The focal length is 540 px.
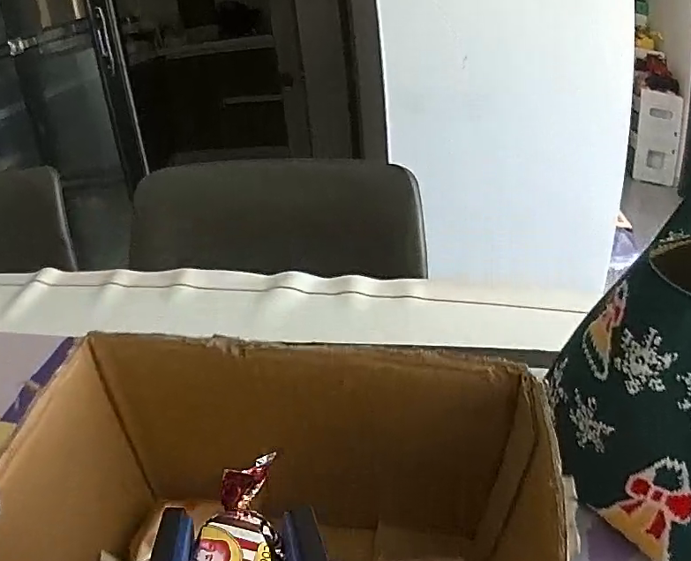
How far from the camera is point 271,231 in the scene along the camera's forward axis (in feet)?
2.14

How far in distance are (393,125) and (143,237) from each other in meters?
0.79

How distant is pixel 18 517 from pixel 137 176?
150.2cm

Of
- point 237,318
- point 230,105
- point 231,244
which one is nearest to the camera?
point 237,318

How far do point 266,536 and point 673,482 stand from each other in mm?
274

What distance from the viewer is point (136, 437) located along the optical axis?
0.31 meters

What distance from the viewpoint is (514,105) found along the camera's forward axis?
1210mm

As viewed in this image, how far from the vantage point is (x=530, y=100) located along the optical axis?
1.20 metres

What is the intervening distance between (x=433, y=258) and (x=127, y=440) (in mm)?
1210

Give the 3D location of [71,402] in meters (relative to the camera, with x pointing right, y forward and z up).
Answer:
(-0.141, 0.252, -0.061)

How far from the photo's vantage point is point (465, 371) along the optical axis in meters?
0.24

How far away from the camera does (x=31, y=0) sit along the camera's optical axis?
1.31 metres

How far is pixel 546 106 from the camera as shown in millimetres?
1196

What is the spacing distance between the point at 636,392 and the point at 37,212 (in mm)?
849

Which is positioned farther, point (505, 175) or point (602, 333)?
point (505, 175)

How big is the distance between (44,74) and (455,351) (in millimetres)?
1571

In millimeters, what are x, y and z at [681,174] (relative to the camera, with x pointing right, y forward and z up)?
(2184, 2985, 765)

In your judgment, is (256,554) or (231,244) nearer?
(256,554)

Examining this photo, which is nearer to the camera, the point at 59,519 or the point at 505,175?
the point at 59,519

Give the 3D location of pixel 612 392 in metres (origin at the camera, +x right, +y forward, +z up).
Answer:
(0.154, 0.280, -0.056)

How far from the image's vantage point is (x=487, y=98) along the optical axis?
1.21m

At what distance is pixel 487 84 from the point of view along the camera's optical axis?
3.916 ft

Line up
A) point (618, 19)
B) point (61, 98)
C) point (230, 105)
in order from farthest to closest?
1. point (230, 105)
2. point (61, 98)
3. point (618, 19)
